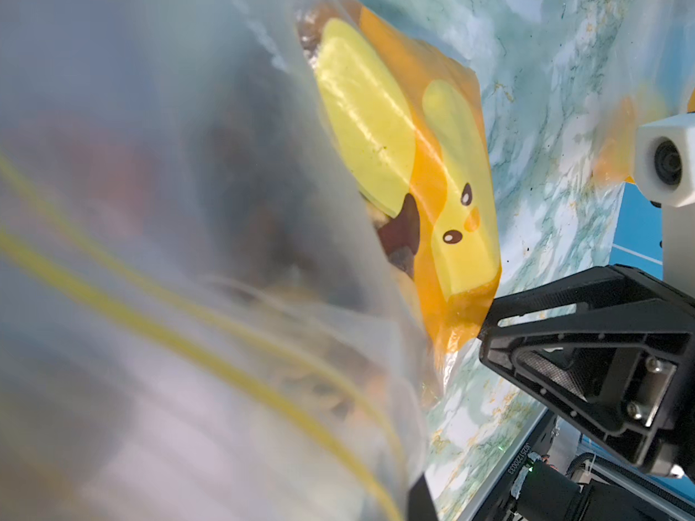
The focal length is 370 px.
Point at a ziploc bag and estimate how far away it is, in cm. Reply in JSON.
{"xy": [400, 95], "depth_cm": 11.0}
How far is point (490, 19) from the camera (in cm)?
19.3
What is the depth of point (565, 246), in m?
0.38
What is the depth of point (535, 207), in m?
0.30
